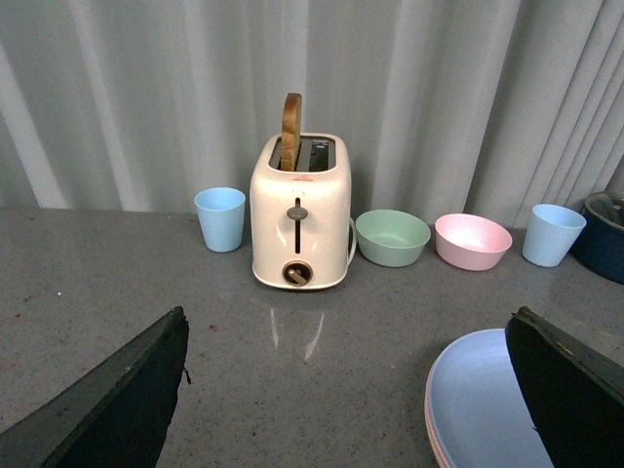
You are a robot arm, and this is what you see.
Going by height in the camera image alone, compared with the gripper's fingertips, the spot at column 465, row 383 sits lower.
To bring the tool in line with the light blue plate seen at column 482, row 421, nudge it right.
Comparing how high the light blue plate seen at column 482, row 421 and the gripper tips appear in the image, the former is lower.
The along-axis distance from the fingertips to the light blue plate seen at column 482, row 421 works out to 0.162 metres.
